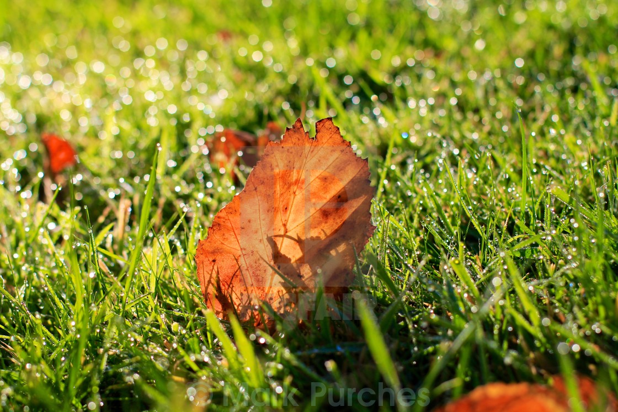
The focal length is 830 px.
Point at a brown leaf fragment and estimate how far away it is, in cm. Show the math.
Position in the image: (288, 226)
Endpoints: (217, 315), (351, 148)
Size in the image = sqrt((351 - 217)^2 + (315 - 148)^2) = 214 px
True size ≈ 6.7 cm
Depth = focal length * true size / size in the image = 830 * 6.7 / 214 = 26.0 cm
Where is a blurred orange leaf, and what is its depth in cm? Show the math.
Position in the image: (58, 153)
Endpoints: (47, 133), (67, 167)
Size in the image = sqrt((67 - 47)^2 + (167 - 133)^2) = 39 px
True size ≈ 2.0 cm
Depth = focal length * true size / size in the image = 830 * 2.0 / 39 = 42.6 cm
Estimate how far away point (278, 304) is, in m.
0.266
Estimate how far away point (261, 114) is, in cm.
45.0
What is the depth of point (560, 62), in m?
0.460
